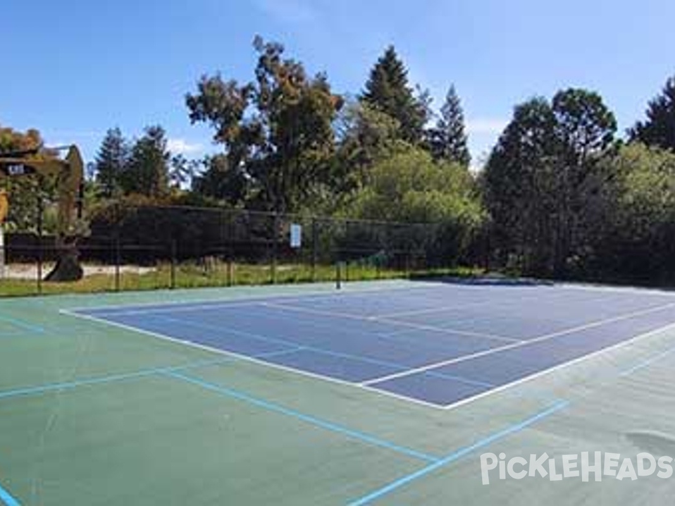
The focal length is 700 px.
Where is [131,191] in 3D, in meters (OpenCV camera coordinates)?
(-18.50, -5.55, 62.54)

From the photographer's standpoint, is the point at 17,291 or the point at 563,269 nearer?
the point at 17,291

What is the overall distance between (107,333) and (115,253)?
11566mm

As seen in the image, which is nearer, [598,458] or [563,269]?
[598,458]

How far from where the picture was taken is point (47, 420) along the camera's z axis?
5738 millimetres

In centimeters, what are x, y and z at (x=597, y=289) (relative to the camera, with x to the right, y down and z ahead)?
(948, 133, 2561)

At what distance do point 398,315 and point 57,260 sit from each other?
36.9ft

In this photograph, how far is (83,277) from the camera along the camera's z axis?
67.7 ft

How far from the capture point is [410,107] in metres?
65.1

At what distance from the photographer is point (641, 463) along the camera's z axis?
505 cm

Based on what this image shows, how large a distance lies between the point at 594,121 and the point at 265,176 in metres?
19.1

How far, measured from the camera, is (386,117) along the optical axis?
48150 mm

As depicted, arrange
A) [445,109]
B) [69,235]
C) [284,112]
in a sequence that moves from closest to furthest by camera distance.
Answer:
[69,235]
[284,112]
[445,109]

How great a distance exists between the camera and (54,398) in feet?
21.3

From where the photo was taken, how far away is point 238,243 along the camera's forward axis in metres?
28.1

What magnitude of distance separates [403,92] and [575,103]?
87.3 ft

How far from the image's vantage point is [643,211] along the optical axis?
31349 mm

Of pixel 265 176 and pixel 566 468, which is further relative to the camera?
pixel 265 176

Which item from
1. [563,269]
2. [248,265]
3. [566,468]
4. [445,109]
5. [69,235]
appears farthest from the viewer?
[445,109]

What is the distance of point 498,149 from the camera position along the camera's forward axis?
132ft

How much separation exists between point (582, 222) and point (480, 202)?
18.5 ft

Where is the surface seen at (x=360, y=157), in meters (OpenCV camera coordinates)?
(1.44, -5.89, 42.93)

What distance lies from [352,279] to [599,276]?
12.7 m
